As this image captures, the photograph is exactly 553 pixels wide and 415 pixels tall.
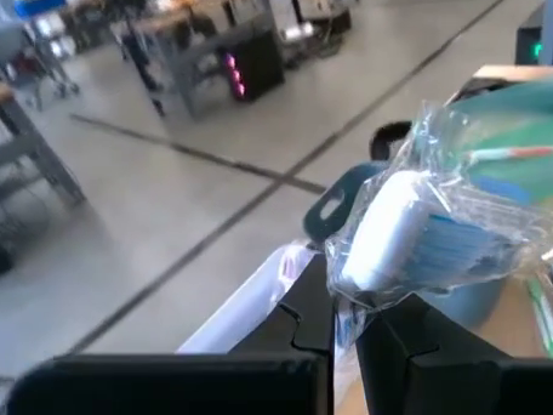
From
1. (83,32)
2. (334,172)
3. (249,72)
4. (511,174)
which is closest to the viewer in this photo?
(511,174)

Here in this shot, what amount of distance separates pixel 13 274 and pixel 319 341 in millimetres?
2785

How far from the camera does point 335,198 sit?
459mm

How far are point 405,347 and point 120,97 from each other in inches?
205.37

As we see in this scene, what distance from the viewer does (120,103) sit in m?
4.638

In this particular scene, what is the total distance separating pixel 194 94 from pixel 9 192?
1.965 metres

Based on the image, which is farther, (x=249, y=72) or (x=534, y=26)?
(x=249, y=72)

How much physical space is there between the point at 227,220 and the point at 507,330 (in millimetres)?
1915

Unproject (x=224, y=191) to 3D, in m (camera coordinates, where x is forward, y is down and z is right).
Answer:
(2.460, -0.100, -0.311)

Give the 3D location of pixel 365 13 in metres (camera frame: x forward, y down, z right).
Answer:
(5.078, -2.535, 1.174)

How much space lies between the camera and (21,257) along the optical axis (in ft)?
8.213

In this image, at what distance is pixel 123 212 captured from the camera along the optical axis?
2614 millimetres

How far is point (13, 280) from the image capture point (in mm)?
2320

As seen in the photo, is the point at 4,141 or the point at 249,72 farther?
the point at 249,72

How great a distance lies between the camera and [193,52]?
3.517m

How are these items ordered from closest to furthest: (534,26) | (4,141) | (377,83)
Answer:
1. (534,26)
2. (4,141)
3. (377,83)

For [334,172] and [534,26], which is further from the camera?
[334,172]

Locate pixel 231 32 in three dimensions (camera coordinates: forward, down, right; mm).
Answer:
(3596, -1581, -402)

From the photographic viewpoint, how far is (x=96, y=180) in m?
3.145

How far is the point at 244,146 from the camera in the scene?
2.916 metres

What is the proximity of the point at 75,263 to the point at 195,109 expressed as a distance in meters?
2.021

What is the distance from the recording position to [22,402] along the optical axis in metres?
0.037

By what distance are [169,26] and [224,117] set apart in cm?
88.4
